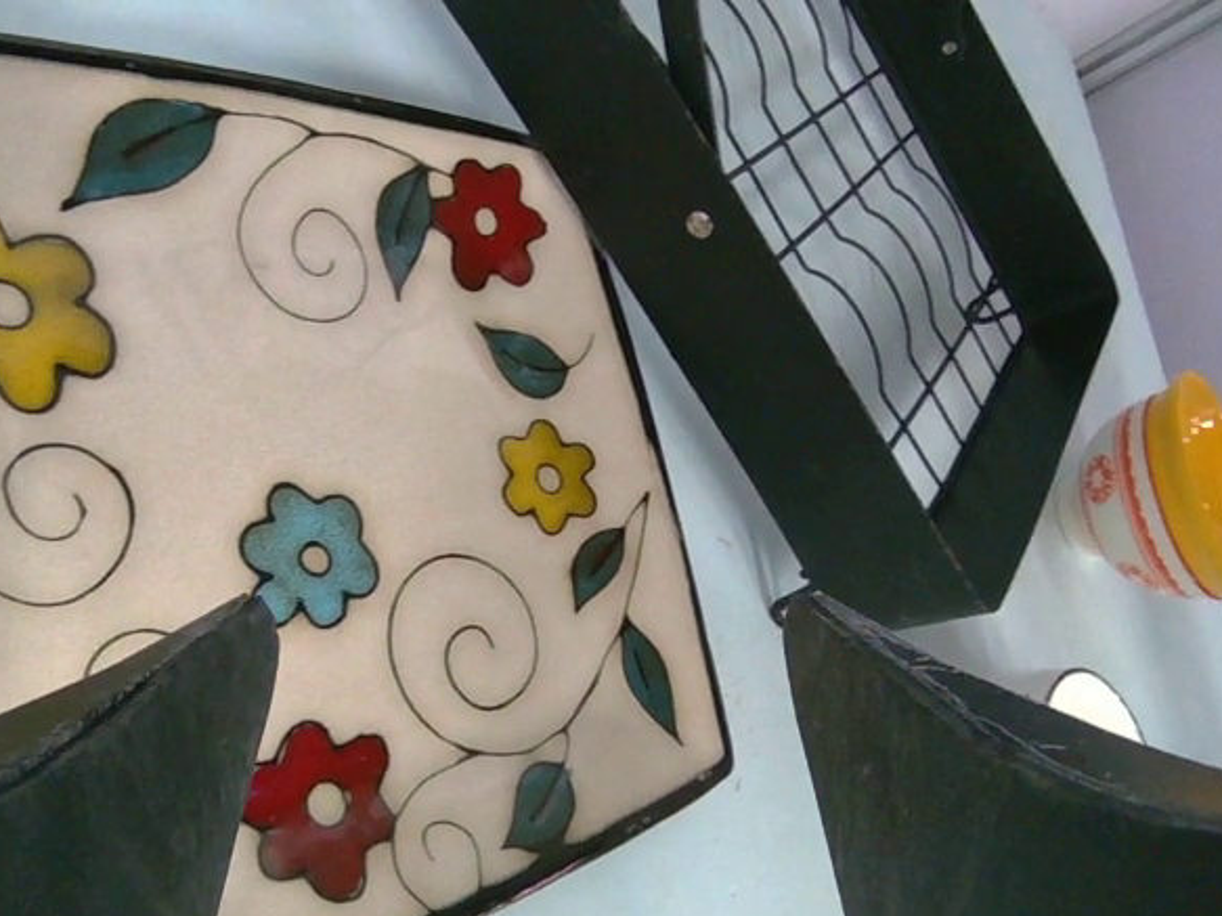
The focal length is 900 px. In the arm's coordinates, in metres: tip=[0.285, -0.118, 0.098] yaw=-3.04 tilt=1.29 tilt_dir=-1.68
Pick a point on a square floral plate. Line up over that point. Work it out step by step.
Square floral plate: pixel (210, 361)
Going straight down, the gripper lands at: (316, 676)
Offset right in the image ≈ -0.033 m
Offset up in the image ≈ 0.072 m
Image right, in the arm's axes = (cos(yaw), sin(yaw)) = (cos(-3.04), sin(-3.04)) = (-0.995, -0.101)
Image up, in the arm's axes = (-sin(yaw), cos(yaw)) = (0.101, -0.995)
Move = offset right × image right + offset up × image up = -0.033 × (-0.995, -0.101) + 0.072 × (0.101, -0.995) = (0.040, -0.068) m
New position = tip + move = (0.285, -0.118) + (0.040, -0.068) = (0.325, -0.186) m
Length of the move = √(0.040² + (-0.068)²) = 0.079 m
Lined up before moving (within 0.02 m)? 0.079 ≥ 0.02, so no
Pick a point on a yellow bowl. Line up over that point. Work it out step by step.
Yellow bowl: pixel (1216, 554)
Going straight down, the gripper lands at: (316, 676)
Offset right in the image ≈ 0.429 m
Offset up in the image ≈ 0.089 m
Image right, in the arm's axes = (cos(yaw), sin(yaw)) = (cos(-3.04), sin(-3.04)) = (-0.995, -0.101)
Image up, in the arm's axes = (-sin(yaw), cos(yaw)) = (0.101, -0.995)
Move = offset right × image right + offset up × image up = 0.429 × (-0.995, -0.101) + 0.089 × (0.101, -0.995) = (-0.418, -0.132) m
New position = tip + move = (0.285, -0.118) + (-0.418, -0.132) = (-0.133, -0.250) m
Length of the move = √((-0.418)² + (-0.132)²) = 0.438 m
Lined up before moving (within 0.02 m)? 0.438 ≥ 0.02, so no
